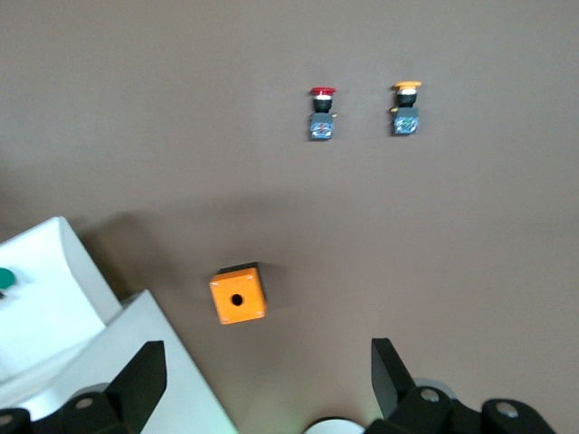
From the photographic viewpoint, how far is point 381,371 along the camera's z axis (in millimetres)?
133

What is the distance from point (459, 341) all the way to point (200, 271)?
0.492m

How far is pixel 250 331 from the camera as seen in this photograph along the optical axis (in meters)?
0.654

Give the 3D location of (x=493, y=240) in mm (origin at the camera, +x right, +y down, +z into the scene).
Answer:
(347, 37, 598)

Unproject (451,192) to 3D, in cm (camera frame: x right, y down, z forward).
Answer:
(26.8, -4.4, 58.3)

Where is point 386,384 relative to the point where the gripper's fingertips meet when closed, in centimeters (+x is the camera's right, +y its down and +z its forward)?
(4.5, -0.1, -4.0)

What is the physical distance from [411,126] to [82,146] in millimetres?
542

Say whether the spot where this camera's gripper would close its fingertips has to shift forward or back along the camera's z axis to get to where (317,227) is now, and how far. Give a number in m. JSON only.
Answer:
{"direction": "forward", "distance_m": 0.442}

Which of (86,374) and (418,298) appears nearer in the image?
(86,374)

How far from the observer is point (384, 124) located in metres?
0.564

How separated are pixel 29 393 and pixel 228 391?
37.1 cm

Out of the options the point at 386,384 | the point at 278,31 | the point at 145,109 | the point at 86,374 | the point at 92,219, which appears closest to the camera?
the point at 386,384

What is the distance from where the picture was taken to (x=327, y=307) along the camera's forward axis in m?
0.638

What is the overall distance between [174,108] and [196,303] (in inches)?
13.58

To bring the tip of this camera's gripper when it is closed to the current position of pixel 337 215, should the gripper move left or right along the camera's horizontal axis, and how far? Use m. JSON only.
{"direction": "right", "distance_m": 0.090}

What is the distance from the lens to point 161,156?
590 millimetres

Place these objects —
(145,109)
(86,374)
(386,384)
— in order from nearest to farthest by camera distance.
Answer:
1. (386,384)
2. (86,374)
3. (145,109)

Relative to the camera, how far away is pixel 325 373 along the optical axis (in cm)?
66.8

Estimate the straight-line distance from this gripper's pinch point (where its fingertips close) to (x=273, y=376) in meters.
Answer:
0.567

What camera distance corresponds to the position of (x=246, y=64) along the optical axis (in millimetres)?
552

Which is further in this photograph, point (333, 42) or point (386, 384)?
point (333, 42)

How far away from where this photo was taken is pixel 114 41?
0.552m

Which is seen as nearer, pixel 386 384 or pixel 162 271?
pixel 386 384

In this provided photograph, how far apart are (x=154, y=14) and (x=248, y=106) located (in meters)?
0.200

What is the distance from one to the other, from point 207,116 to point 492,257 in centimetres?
54.2

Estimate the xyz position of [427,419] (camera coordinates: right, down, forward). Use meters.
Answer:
(0.037, 0.054, 0.094)

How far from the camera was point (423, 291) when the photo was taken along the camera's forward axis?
62.4cm
